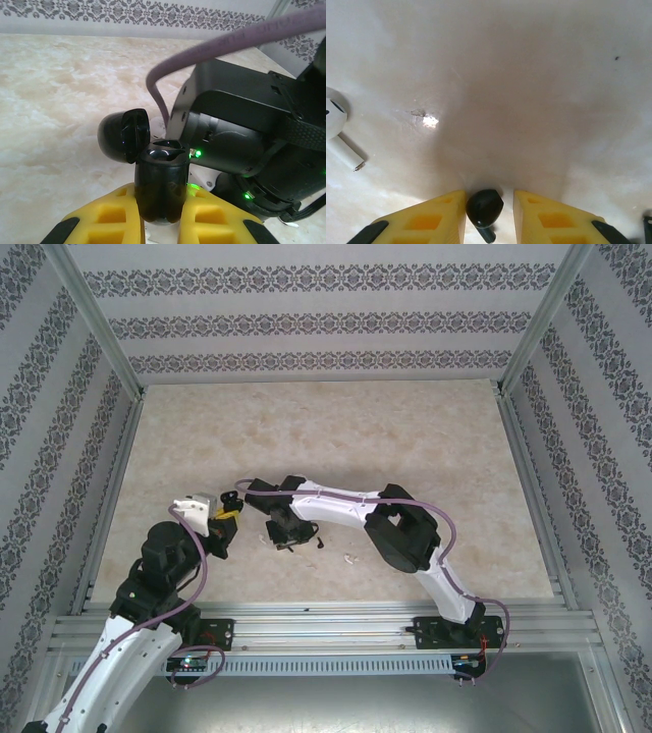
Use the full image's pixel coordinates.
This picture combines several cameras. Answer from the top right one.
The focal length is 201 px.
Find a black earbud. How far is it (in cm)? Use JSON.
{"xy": [484, 206], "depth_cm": 8.7}
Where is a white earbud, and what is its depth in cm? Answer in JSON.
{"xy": [335, 122], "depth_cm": 7.6}
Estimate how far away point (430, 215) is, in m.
0.070
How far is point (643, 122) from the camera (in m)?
0.073
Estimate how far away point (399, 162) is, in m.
0.088
